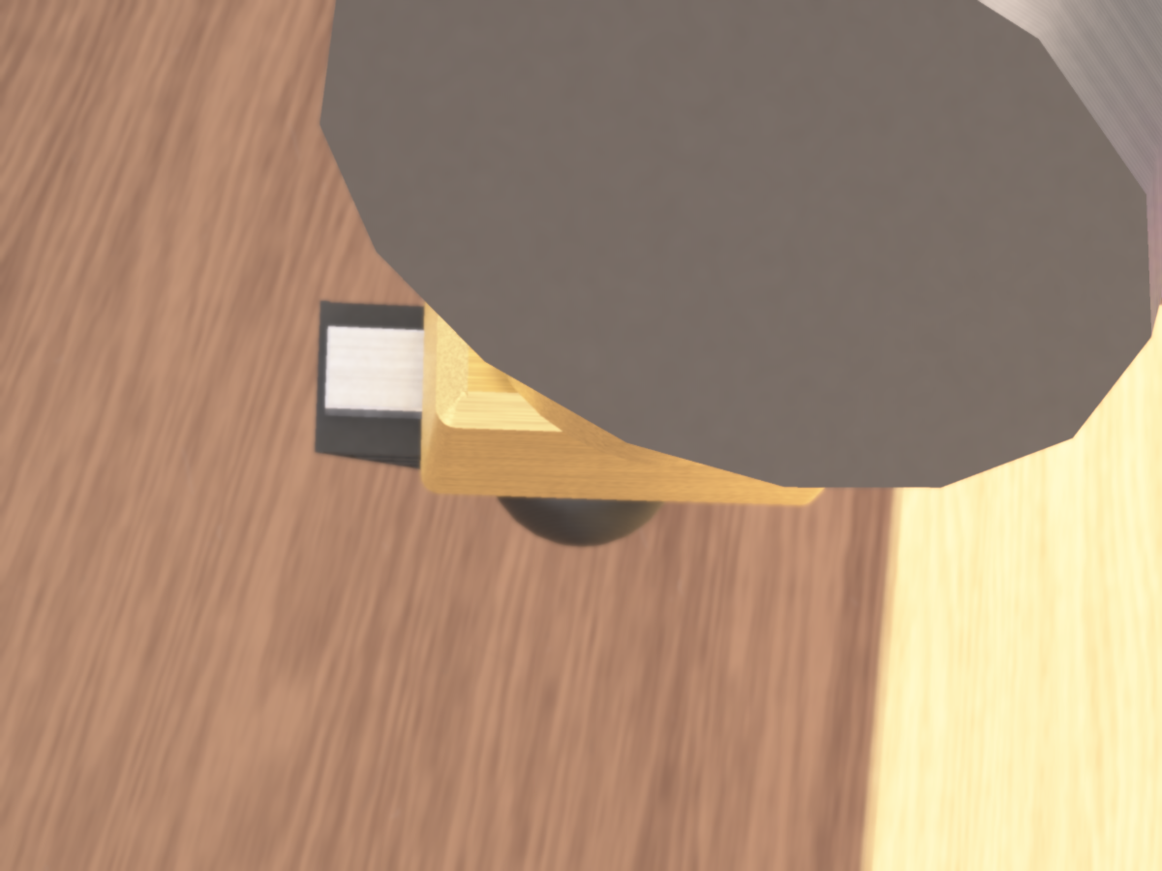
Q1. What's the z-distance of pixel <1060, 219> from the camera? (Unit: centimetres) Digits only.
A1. 17.5

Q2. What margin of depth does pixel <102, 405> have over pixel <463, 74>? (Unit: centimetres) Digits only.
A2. 137.7

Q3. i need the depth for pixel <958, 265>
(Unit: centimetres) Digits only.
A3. 18.4

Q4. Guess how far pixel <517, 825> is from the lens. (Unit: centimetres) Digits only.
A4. 135.6

